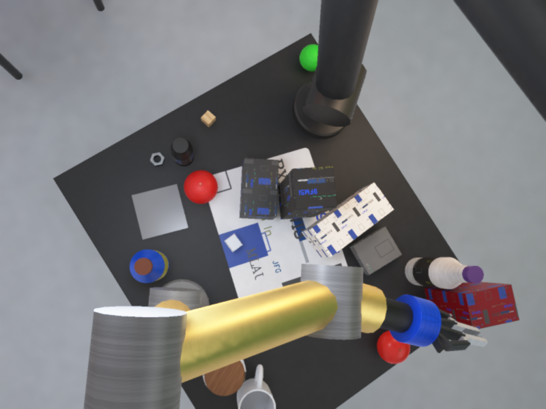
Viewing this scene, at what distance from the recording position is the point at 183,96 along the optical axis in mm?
1707

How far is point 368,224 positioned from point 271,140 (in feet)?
0.916

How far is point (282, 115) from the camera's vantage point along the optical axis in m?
1.035

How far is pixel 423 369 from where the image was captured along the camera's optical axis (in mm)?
1695

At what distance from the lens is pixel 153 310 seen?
1.488 feet

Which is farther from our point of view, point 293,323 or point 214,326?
point 293,323

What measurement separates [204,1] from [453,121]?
3.456 feet

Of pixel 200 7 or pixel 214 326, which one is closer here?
pixel 214 326

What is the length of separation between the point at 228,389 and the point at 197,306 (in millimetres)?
174

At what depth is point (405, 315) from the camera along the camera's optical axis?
667 mm

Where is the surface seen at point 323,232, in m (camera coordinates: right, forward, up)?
(0.099, 0.915, -0.055)

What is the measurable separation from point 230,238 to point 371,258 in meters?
0.301

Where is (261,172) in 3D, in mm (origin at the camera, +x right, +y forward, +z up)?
(-24, 941, 63)

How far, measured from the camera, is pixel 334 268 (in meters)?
0.603

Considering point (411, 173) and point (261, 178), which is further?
point (411, 173)

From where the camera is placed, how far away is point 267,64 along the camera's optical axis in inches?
41.11

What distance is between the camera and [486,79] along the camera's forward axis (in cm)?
186.1
